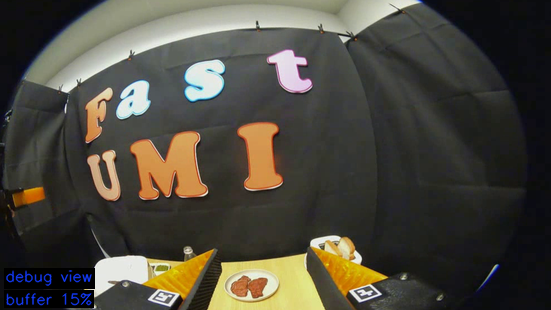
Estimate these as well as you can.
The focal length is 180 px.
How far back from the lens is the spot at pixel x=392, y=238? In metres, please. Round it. 0.62m
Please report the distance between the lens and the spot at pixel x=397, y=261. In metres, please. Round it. 0.55m
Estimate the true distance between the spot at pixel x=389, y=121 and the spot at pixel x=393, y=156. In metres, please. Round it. 0.19m
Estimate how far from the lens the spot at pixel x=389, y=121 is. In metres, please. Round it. 0.70m
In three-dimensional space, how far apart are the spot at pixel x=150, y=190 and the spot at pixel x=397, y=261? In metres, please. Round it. 1.23m
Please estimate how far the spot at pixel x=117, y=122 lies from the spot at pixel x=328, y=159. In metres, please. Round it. 1.06m
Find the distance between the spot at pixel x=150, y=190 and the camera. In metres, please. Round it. 0.65m
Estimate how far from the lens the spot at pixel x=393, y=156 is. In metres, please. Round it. 0.69m
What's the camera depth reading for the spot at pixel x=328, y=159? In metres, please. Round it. 0.77m
